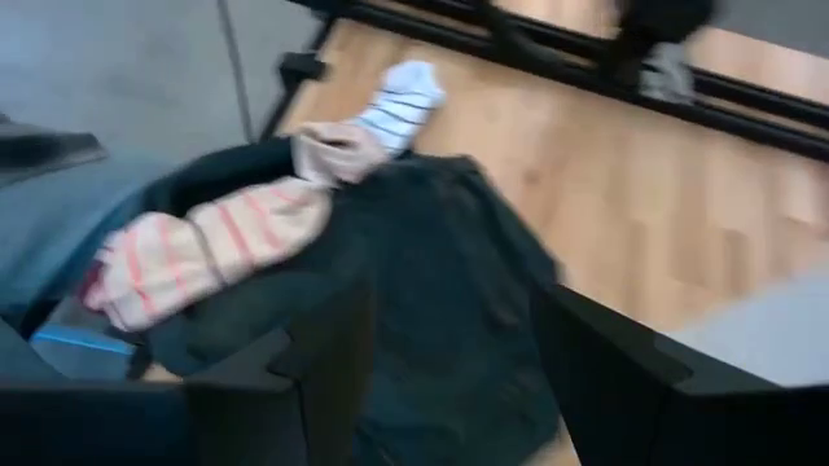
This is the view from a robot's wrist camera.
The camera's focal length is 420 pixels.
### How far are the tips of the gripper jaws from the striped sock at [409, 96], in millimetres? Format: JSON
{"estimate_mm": 406}

